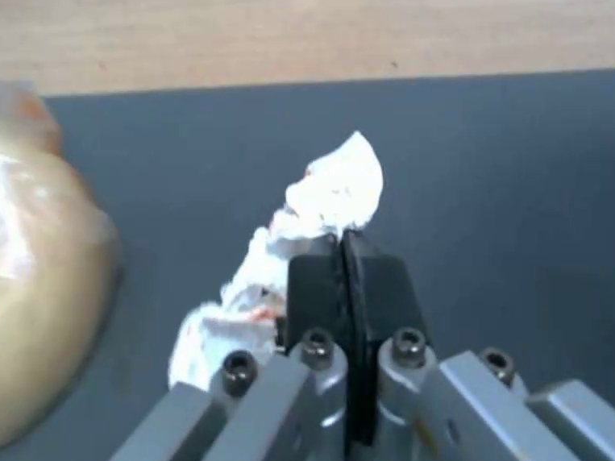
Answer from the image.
<question>depth of pixel column 574, row 191
Use millimetres.</question>
<answer>180 millimetres</answer>
<question>Taking pixel column 97, row 439 as the reference, how far behind it is pixel column 218, row 247 in depth? Use millimetres.</question>
<answer>43 millimetres</answer>
<question>Say whether pixel column 236, row 80 is located less than 300 millimetres from the camera that shot this.</question>
<answer>yes</answer>
<question>Which one is deeper in the image, pixel column 517, row 204 or pixel column 164, row 105?</question>
<answer>pixel column 164, row 105</answer>
